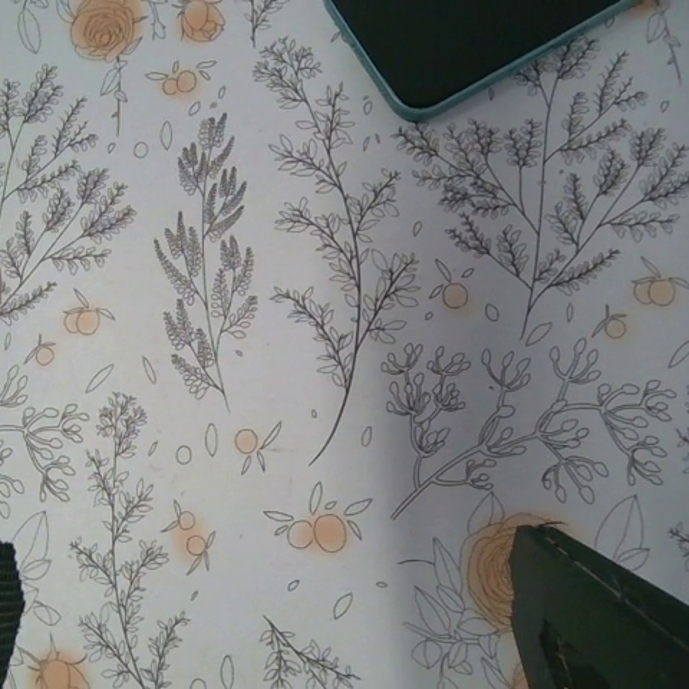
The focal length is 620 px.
range to the blue phone at pixel x=439, y=46 from gripper tips:
20.2 cm.
